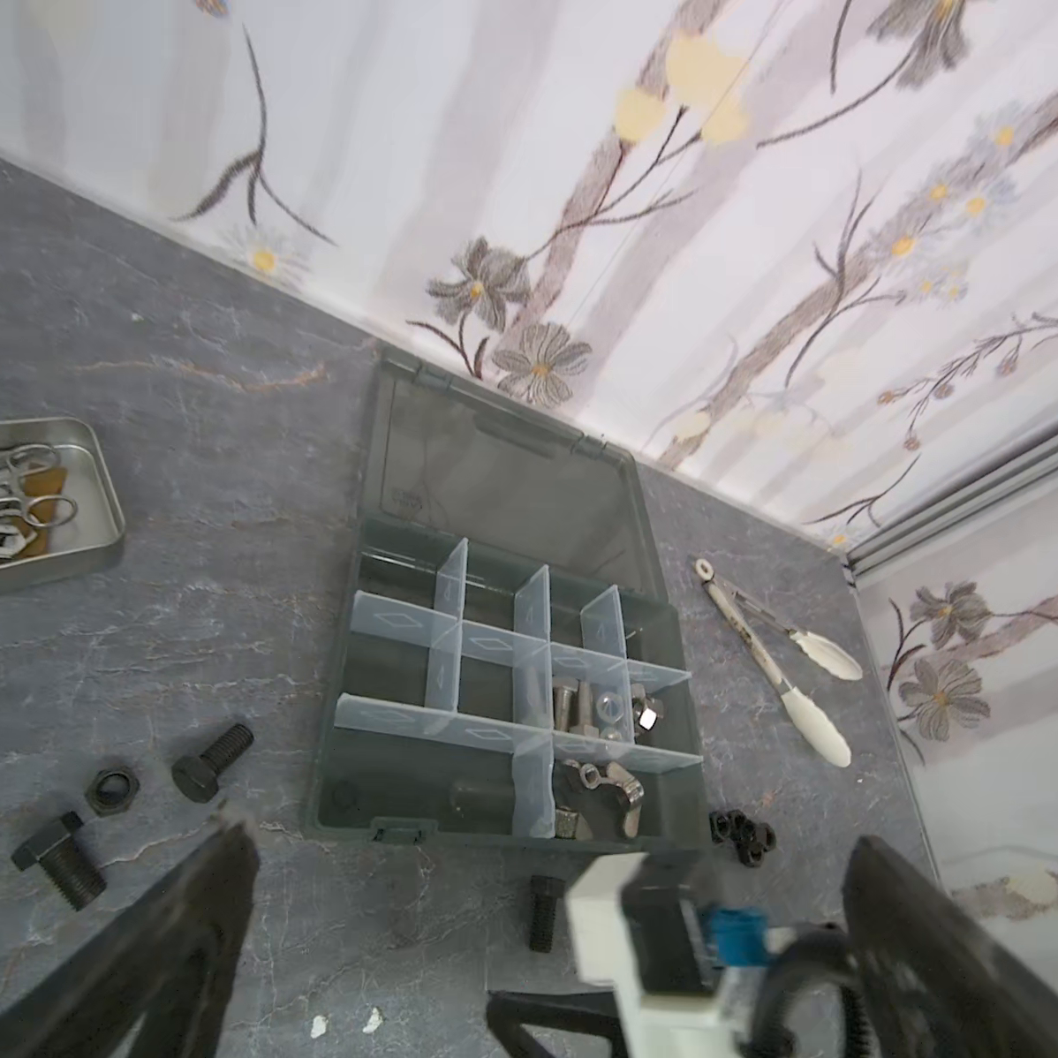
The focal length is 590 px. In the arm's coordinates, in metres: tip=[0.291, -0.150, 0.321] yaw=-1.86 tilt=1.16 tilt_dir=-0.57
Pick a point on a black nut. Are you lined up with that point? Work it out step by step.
Black nut: pixel (112, 789)
Spot straight below the gripper: (219, 938)
Offset right in the picture ≈ -0.069 m
Offset up in the picture ≈ 0.062 m
Picture right, in the arm's axes = (cos(yaw), sin(yaw)) = (cos(-1.86), sin(-1.86)) = (-0.285, -0.958)
Picture up, in the arm's axes = (-sin(yaw), cos(yaw)) = (0.958, -0.285)
Move = offset right × picture right + offset up × picture up = -0.069 × (-0.285, -0.958) + 0.062 × (0.958, -0.285) = (0.079, 0.048) m
Target = tip + move = (0.291, -0.150) + (0.079, 0.048) = (0.370, -0.102) m
Distance to move = √(0.079² + 0.048²) = 0.092 m
Lined up (within 0.02 m)? 0.092 ≥ 0.02, so no
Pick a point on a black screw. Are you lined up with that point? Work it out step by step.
Black screw: pixel (195, 770)
Spot straight below the gripper: (219, 938)
Offset right in the picture ≈ -0.034 m
Offset up in the picture ≈ 0.070 m
Picture right, in the arm's axes = (cos(yaw), sin(yaw)) = (cos(-1.86), sin(-1.86)) = (-0.285, -0.958)
Picture up, in the arm's axes = (-sin(yaw), cos(yaw)) = (0.958, -0.285)
Move = offset right × picture right + offset up × picture up = -0.034 × (-0.285, -0.958) + 0.070 × (0.958, -0.285) = (0.077, 0.013) m
Target = tip + move = (0.291, -0.150) + (0.077, 0.013) = (0.368, -0.137) m
Distance to move = √(0.077² + 0.013²) = 0.078 m
Lined up (within 0.02 m)? 0.078 ≥ 0.02, so no
